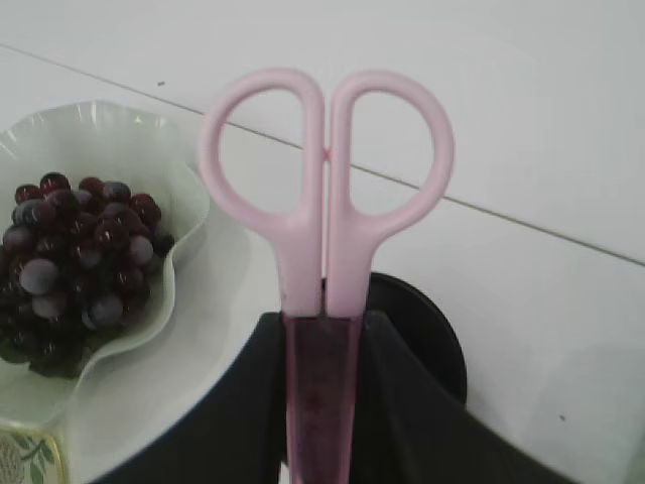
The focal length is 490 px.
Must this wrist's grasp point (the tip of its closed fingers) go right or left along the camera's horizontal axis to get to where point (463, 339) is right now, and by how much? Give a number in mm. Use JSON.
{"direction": "right", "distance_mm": 81}

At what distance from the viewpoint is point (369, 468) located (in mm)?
97

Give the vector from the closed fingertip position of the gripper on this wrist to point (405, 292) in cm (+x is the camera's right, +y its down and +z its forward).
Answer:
(3.4, 0.3, 8.3)

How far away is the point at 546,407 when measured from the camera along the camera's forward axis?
26.3 cm

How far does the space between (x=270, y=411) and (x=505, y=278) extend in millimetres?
248

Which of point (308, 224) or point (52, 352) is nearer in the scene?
point (308, 224)

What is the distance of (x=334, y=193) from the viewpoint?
0.327 ft

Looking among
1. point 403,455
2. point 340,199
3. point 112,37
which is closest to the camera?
point 403,455

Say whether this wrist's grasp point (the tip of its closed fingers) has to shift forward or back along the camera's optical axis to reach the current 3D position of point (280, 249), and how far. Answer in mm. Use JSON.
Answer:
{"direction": "back", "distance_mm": 19}

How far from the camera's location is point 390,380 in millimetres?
85

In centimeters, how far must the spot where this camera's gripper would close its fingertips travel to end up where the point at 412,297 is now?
8.9

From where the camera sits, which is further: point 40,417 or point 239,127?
point 239,127

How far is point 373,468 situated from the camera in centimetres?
9.0

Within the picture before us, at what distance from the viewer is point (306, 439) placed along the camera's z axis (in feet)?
0.364

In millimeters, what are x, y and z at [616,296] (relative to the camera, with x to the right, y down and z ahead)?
(164, 42, 280)

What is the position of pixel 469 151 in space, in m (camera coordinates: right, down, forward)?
(0.100, -0.050, 0.345)

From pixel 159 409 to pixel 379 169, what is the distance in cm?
21.4

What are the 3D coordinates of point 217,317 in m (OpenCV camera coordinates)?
(-0.072, 0.063, 0.330)

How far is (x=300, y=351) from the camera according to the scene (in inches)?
4.14

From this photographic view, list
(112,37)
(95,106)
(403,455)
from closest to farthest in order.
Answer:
(403,455) < (95,106) < (112,37)

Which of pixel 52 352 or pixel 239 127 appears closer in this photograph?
pixel 52 352

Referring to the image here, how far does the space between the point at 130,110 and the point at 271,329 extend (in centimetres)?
30.3

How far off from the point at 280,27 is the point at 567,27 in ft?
0.765

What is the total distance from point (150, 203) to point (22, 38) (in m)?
0.314

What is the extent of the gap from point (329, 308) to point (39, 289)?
8.70 inches

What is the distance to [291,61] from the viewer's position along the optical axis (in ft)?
1.383

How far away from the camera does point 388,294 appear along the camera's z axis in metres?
0.207
